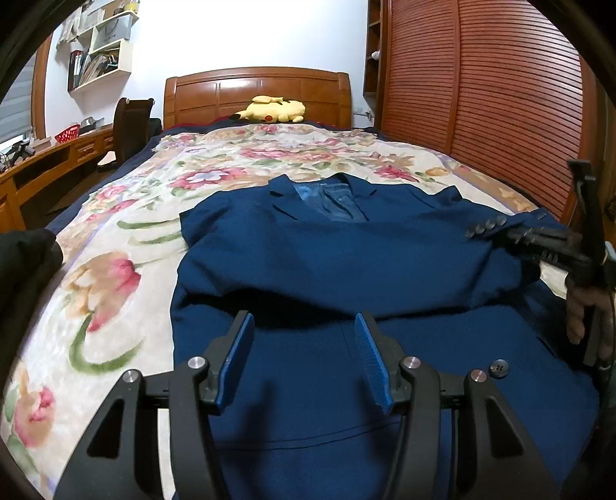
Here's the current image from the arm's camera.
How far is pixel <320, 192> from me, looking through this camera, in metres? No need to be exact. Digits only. 0.44
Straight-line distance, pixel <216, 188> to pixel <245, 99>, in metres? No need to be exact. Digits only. 1.38
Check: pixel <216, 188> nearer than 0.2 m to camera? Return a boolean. False
